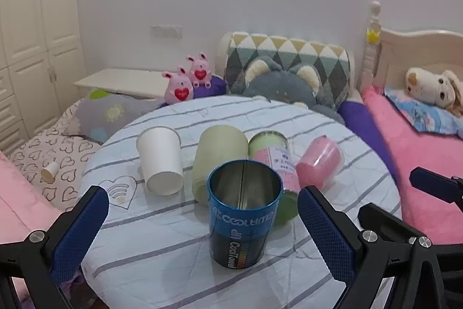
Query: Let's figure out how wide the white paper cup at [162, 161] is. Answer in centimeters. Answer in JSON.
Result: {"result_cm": 6.0}
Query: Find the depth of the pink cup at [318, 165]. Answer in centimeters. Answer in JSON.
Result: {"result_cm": 28.7}
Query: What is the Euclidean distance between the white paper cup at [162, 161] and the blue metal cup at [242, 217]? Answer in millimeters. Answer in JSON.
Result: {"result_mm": 160}
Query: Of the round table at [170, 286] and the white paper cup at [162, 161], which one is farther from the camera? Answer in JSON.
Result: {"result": "white paper cup"}
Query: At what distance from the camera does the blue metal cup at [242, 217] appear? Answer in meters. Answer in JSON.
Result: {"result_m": 0.168}
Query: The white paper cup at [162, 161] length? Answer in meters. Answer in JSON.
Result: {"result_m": 0.104}
